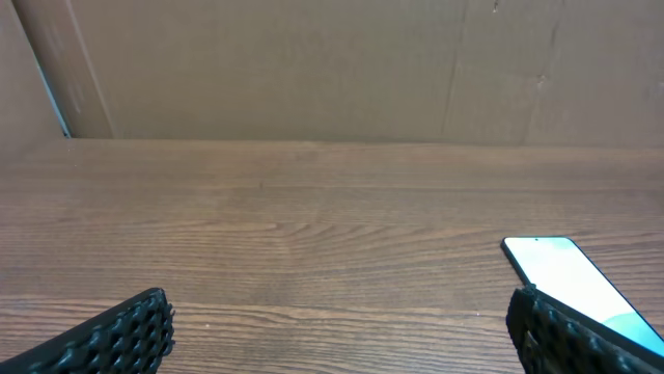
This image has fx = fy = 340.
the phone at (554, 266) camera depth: 327mm.
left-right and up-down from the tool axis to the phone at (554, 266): Right 217mm, down 141mm.
